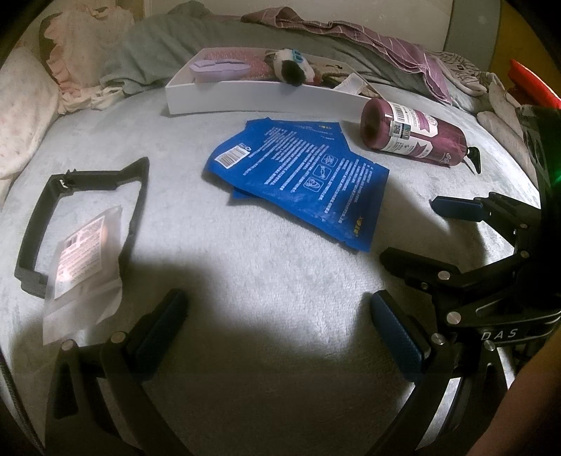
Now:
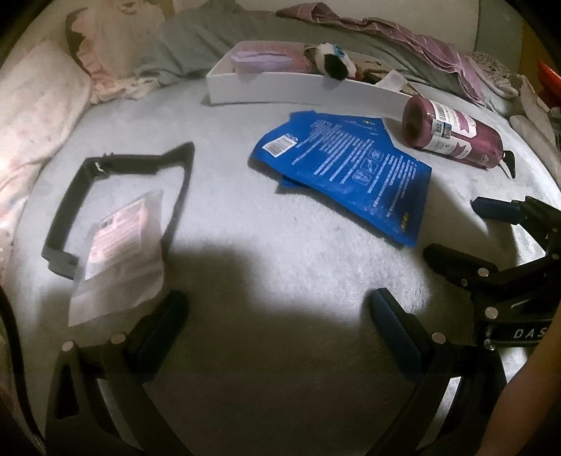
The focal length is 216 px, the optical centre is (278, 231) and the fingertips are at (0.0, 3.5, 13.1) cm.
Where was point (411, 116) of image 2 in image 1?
[369, 119]
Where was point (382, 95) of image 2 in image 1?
[340, 99]
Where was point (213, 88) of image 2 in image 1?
[171, 99]
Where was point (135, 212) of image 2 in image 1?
[96, 230]
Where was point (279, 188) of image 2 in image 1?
[231, 199]
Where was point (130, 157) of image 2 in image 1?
[91, 174]
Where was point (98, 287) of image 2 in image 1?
[65, 306]
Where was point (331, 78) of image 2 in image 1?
[287, 84]
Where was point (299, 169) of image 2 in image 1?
[250, 180]
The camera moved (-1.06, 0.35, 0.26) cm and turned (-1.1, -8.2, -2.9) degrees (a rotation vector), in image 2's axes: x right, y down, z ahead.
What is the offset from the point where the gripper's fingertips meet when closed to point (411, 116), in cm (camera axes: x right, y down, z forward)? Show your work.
Match in image 1: (369, 119)
Lens distortion: too large to triangulate
Estimated depth ≈ 16.6 cm
Right of the camera ≈ 13.5 cm
Down from the camera ≈ -11.7 cm
From the fingertips = (right, down, depth) − fingertips = (13.5, -11.7, 16.6) − (0.0, 3.5, 13.1) = (13.5, -15.2, 3.5) cm
If I closed now, would that point be between the fingertips? no
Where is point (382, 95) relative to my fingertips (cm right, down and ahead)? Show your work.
Match in image 1: (340, 99)
Lens distortion: too large to triangulate
Estimated depth ≈ 18.2 cm
Right of the camera ≈ 11.5 cm
Down from the camera ≈ -14.9 cm
From the fingertips = (right, down, depth) − fingertips = (11.5, -14.9, 18.2) − (0.0, 3.5, 13.1) = (11.5, -18.4, 5.1) cm
If I closed now, would that point be between the fingertips? no
